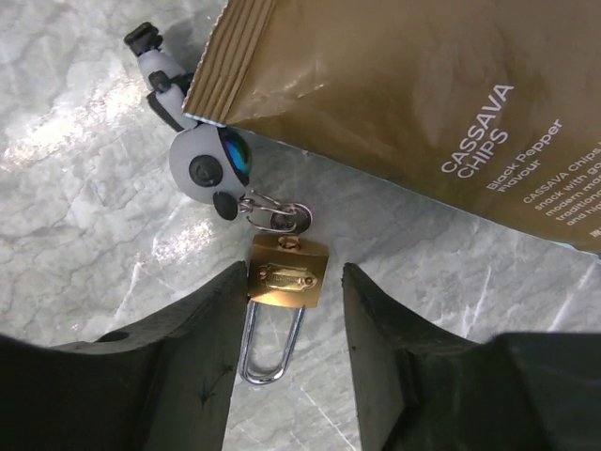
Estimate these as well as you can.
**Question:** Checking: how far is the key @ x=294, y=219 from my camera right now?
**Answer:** Approximately 146 millimetres.

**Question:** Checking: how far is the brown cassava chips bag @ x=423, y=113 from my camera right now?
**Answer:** Approximately 104 millimetres.

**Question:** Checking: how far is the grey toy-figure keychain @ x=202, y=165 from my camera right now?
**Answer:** Approximately 105 millimetres.

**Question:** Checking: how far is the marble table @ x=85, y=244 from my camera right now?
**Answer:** Approximately 145 millimetres.

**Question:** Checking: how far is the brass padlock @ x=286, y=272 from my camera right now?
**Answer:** Approximately 145 millimetres.

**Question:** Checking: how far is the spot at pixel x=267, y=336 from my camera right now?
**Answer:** Approximately 172 millimetres.

